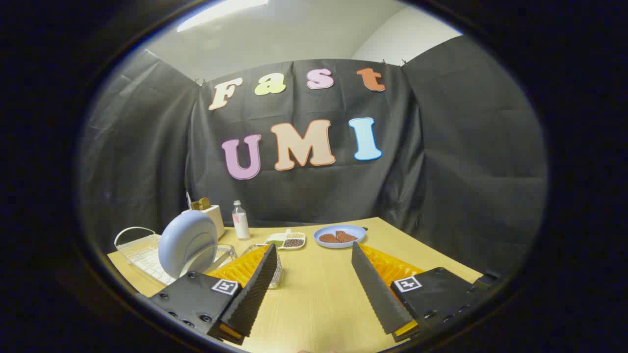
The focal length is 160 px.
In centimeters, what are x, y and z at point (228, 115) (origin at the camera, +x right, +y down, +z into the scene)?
(-64.8, -55.7, 92.9)

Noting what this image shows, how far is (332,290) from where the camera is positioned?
0.939 feet

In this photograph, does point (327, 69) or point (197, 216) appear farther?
point (327, 69)

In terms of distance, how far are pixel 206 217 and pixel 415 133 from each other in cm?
116.4

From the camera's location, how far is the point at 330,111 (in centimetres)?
92.5

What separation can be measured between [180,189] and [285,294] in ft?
3.545

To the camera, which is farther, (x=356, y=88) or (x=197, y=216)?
(x=356, y=88)

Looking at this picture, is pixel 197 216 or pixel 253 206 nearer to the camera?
pixel 197 216

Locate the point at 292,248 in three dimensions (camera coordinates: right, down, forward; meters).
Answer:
(-0.093, 0.270, 0.525)

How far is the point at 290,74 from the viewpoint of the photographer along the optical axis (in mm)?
917

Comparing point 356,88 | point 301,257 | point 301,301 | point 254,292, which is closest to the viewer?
point 254,292

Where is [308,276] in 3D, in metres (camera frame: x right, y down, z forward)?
(-0.026, 0.283, 0.354)

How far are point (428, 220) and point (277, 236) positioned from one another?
0.913 metres

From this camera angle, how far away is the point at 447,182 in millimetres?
711

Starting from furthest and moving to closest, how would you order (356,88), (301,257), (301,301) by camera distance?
(356,88), (301,257), (301,301)

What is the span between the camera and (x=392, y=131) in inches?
35.23

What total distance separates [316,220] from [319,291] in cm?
70.0

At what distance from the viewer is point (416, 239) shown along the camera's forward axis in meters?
0.915

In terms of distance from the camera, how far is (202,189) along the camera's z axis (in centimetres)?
93.2

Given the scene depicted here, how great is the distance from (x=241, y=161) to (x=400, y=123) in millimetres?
1067

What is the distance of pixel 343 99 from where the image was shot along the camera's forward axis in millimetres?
919

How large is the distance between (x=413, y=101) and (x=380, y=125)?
1.296 feet

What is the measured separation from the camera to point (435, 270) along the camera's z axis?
0.211 feet
